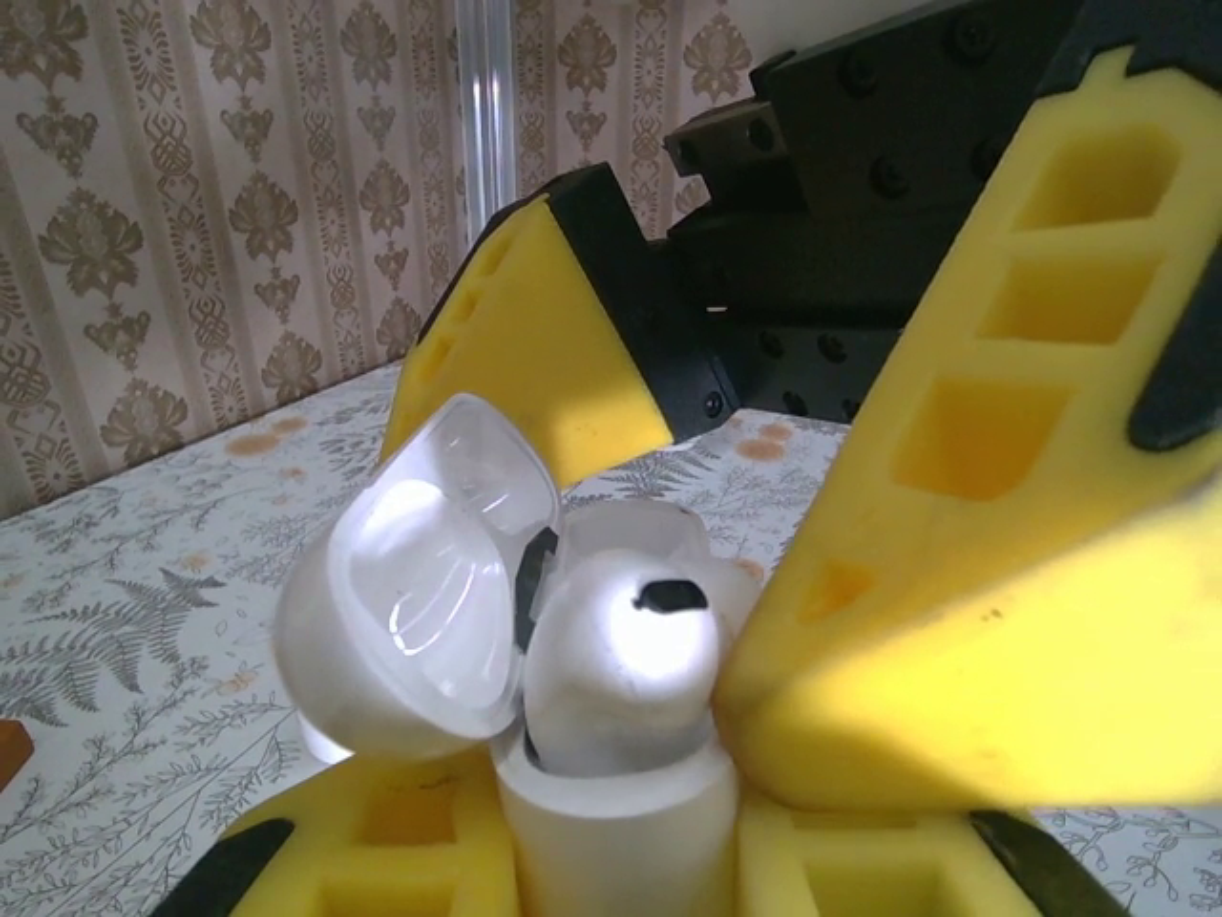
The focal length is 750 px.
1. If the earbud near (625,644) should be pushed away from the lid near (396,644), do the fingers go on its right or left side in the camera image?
left
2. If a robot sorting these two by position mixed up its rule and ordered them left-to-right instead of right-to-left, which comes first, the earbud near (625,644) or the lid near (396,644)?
the lid
